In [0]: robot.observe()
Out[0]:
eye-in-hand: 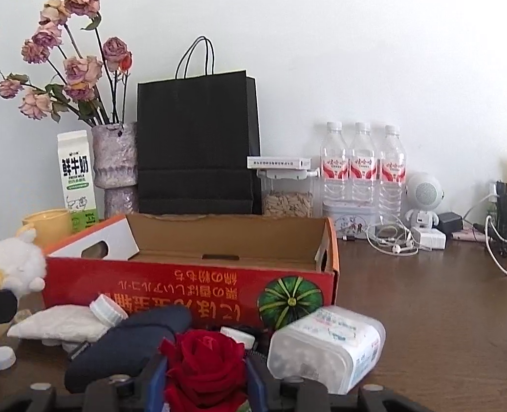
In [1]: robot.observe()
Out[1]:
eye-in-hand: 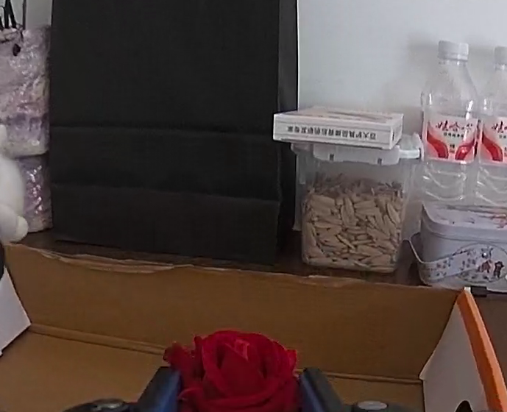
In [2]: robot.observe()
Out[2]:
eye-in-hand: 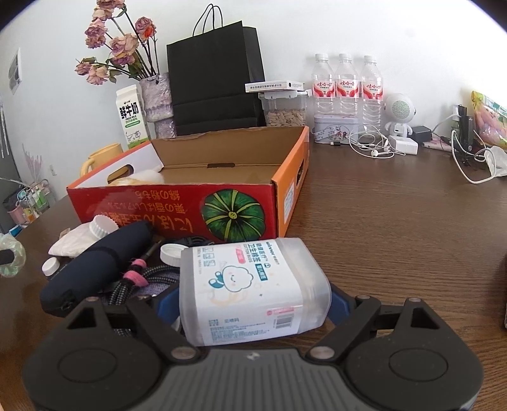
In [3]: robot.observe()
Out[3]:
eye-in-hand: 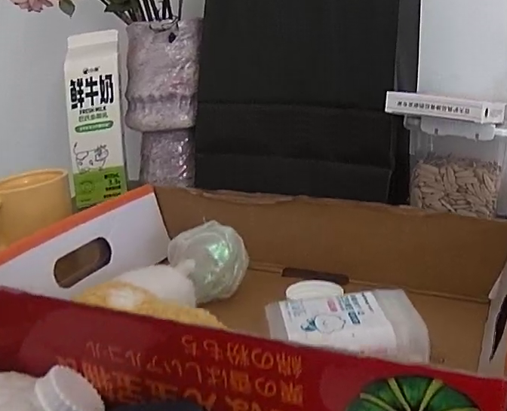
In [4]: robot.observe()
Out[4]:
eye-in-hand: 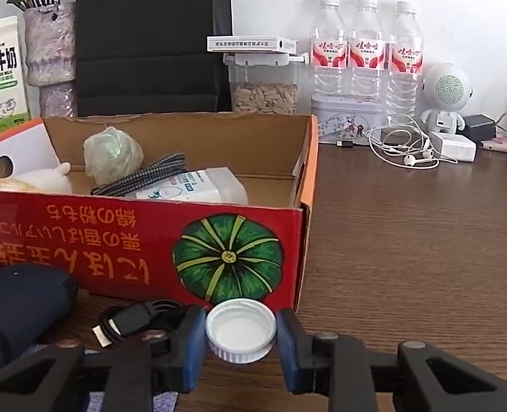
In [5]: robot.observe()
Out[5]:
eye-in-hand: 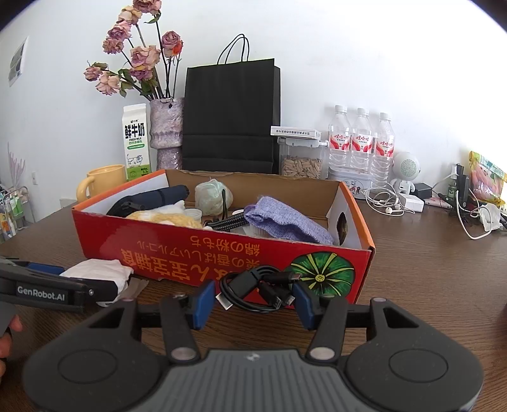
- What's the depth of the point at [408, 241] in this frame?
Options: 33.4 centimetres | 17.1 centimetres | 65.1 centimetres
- 33.4 centimetres
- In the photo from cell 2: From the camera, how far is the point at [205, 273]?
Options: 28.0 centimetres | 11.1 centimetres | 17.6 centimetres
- 11.1 centimetres
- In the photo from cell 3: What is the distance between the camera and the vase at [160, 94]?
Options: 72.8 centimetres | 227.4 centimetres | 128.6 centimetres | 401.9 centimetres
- 72.8 centimetres
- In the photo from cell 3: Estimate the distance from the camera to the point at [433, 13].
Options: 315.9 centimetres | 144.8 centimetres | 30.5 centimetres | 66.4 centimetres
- 66.4 centimetres
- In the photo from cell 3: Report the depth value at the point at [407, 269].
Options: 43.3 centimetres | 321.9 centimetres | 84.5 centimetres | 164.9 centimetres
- 43.3 centimetres
